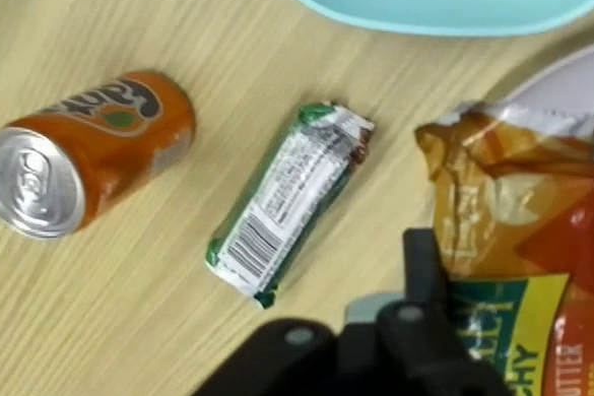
Question: Distance of the orange-red wrapped granola bar seen at (544, 223) relative to the small green-and-white wrapped bar seen at (284, 205)?
Answer: Approx. 26.0 centimeters

Question: teleop here, will the small green-and-white wrapped bar seen at (284, 205) fit between the pads at 2.8 centimeters open? Yes or no?
Answer: No

Question: Along whichever side is longest, how long is the small green-and-white wrapped bar seen at (284, 205)?
Answer: Approx. 11.8 centimeters

Question: Can you tell how far the orange-red wrapped granola bar seen at (544, 223) is from the camera?
Answer: Approx. 14.2 centimeters

Question: Tell me the distance from the viewpoint to the small green-and-white wrapped bar seen at (284, 205).
Answer: Approx. 38.8 centimeters

